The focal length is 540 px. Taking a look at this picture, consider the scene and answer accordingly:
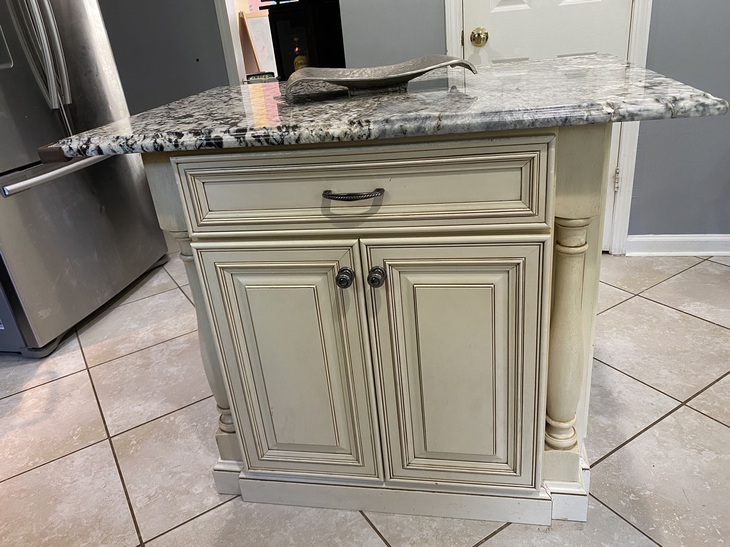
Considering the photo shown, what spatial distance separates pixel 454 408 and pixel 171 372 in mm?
1246

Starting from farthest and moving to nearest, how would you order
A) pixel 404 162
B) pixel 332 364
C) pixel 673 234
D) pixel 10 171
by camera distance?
pixel 673 234 > pixel 10 171 > pixel 332 364 > pixel 404 162

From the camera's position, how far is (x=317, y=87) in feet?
4.24

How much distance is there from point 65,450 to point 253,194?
118cm

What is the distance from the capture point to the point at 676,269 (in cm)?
235

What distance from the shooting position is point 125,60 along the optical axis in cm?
371

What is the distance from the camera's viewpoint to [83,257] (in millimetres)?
2363

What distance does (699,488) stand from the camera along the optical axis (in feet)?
4.28

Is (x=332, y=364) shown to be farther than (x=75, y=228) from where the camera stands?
No

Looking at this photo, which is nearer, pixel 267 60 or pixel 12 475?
pixel 12 475

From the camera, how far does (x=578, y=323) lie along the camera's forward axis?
1078 millimetres

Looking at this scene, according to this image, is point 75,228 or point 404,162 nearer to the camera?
point 404,162

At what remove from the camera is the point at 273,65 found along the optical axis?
509 centimetres

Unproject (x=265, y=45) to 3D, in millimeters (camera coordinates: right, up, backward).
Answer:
(-906, 2085, -4957)

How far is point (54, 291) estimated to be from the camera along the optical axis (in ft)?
7.23

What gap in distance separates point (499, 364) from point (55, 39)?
7.01 feet

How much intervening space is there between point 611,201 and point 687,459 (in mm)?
1363

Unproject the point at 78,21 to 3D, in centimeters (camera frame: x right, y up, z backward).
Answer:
(-122, 107, -231)

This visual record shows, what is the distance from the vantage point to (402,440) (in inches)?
47.4

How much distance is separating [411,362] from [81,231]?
6.07ft

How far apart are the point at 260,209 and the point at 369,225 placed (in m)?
0.21

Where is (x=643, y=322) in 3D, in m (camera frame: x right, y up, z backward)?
(1.02, -0.18, -1.99)

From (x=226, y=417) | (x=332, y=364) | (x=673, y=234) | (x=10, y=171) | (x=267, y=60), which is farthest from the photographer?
(x=267, y=60)
